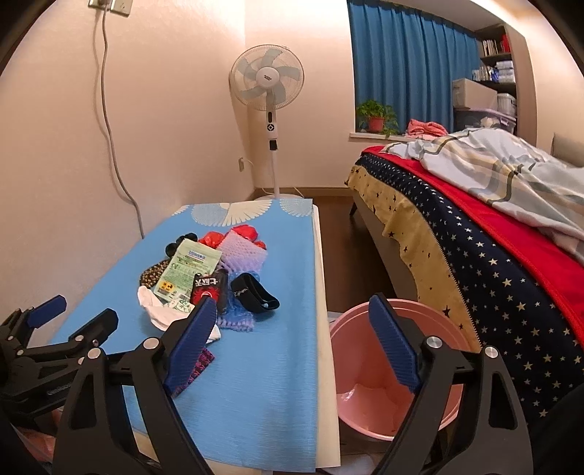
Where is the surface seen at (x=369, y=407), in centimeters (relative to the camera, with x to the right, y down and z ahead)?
(17.2, 37.1, 37.4)

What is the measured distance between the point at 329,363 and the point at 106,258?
0.509 meters

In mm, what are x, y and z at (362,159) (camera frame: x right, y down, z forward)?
(373, -421, 1087)

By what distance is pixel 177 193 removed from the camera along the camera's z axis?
27.51 inches

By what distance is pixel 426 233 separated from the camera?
42.1cm

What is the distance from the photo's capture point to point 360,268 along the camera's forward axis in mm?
956

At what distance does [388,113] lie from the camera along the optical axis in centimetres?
160.1

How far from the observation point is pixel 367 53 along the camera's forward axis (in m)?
1.574

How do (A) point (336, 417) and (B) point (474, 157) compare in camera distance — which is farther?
(B) point (474, 157)

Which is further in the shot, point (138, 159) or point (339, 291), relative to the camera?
point (339, 291)

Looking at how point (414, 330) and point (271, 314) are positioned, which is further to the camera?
point (271, 314)

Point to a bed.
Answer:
(493, 255)

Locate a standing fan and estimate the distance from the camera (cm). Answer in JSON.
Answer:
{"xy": [268, 80], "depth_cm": 103.1}

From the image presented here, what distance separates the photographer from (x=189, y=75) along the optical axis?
2.092 feet

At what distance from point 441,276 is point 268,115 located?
1326 mm

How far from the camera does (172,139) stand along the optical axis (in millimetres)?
628

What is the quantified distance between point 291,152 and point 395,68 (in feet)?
5.063

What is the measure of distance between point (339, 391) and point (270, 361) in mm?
279

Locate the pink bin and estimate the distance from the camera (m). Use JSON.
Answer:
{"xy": [365, 369], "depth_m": 0.413}

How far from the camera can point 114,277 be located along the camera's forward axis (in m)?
0.376
